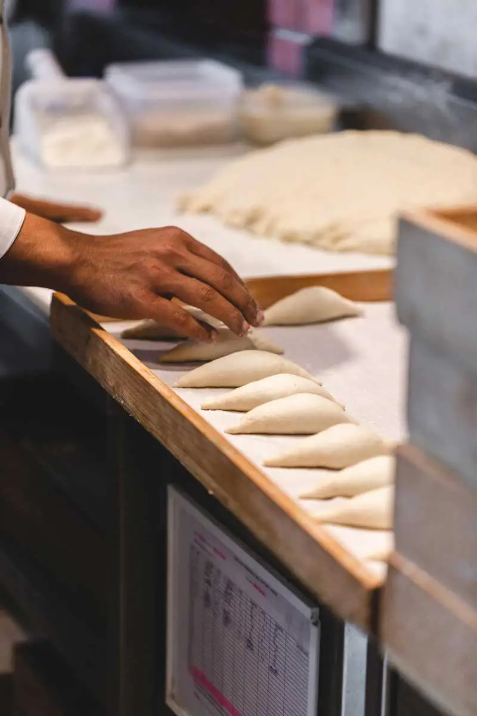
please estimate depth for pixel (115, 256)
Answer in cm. 164.8 centimetres
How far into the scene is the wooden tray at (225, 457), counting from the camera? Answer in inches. 54.5 inches
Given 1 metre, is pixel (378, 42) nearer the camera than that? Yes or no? No
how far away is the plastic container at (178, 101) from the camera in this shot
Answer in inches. 108.2 inches
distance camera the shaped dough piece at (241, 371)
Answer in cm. 156.3 centimetres
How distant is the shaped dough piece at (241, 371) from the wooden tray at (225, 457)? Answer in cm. 19.2 centimetres
